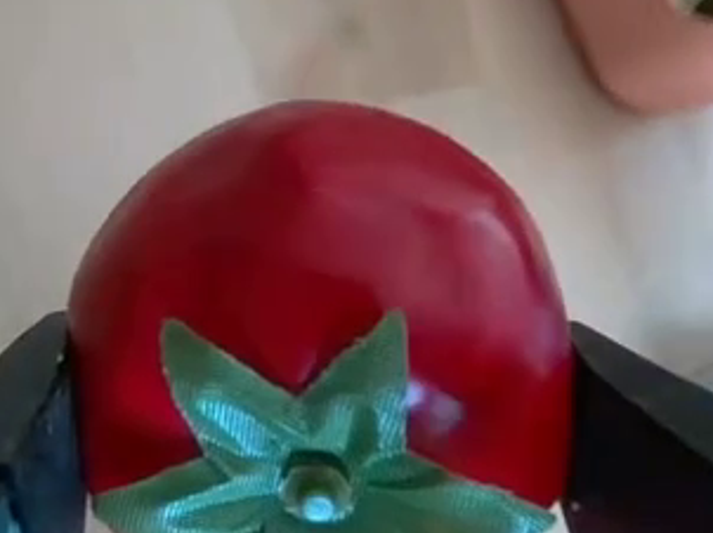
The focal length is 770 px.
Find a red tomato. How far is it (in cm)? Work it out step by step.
Location: (319, 218)
Edge pixels: (72, 292), (560, 308)
Size in pixels = √((560 − 72)² + (308 − 292)²) = 488 px
True size ≈ 5.9 cm
Depth = focal length × true size ÷ size in pixels = 770 × 5.9 ÷ 488 = 9.3 cm
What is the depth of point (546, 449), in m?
0.086
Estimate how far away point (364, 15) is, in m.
0.269
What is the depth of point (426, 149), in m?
0.094
